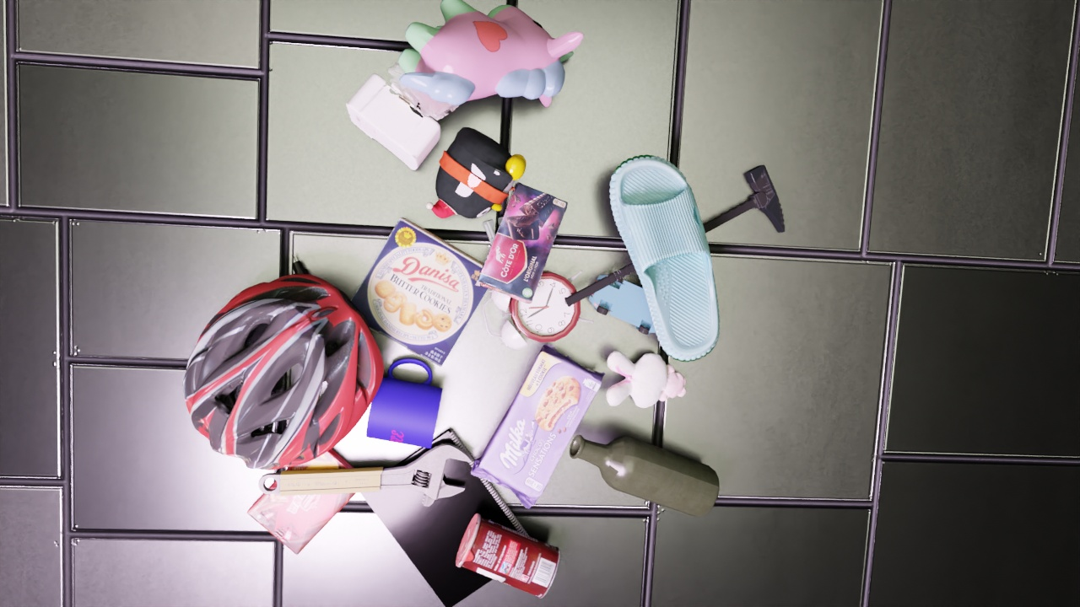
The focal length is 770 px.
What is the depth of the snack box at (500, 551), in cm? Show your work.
Edges: (462, 537), (556, 573)
Real size ≈ 13.2 cm
Size in pixels = sqrt((556 - 462)^2 + (573 - 537)^2) = 101 px
Depth = focal length * real size / size in pixels = 770 * 13.2 / 101 = 100.6 cm
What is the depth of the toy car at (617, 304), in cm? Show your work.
Edges: (588, 299), (654, 330)
Real size ≈ 9.7 cm
Size in pixels = sqrt((654 - 588)^2 + (330 - 299)^2) = 73 px
Depth = focal length * real size / size in pixels = 770 * 9.7 / 73 = 102.3 cm
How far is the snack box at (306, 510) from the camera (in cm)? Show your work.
Edges: (343, 458), (270, 533)
Real size ≈ 14.0 cm
Size in pixels = sqrt((343 - 270)^2 + (533 - 458)^2) = 105 px
Depth = focal length * real size / size in pixels = 770 * 14.0 / 105 = 102.7 cm
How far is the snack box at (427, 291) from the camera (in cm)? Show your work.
Edges: (372, 265), (469, 320)
Real size ≈ 14.4 cm
Size in pixels = sqrt((469 - 372)^2 + (320 - 265)^2) = 112 px
Depth = focal length * real size / size in pixels = 770 * 14.4 / 112 = 99.0 cm
